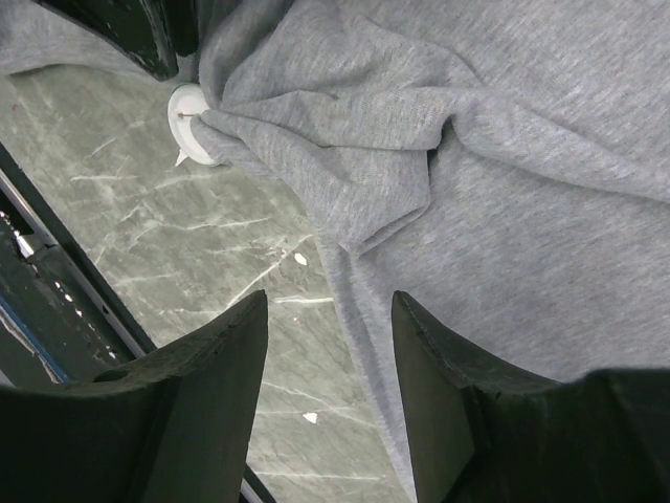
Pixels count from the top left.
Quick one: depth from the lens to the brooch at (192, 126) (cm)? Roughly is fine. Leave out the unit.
21
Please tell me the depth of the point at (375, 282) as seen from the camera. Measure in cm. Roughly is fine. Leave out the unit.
22
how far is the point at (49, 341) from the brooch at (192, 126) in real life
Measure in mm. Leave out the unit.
221
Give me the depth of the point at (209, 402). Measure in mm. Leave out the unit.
86
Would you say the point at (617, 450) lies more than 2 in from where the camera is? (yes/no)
no
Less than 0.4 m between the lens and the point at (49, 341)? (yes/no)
yes
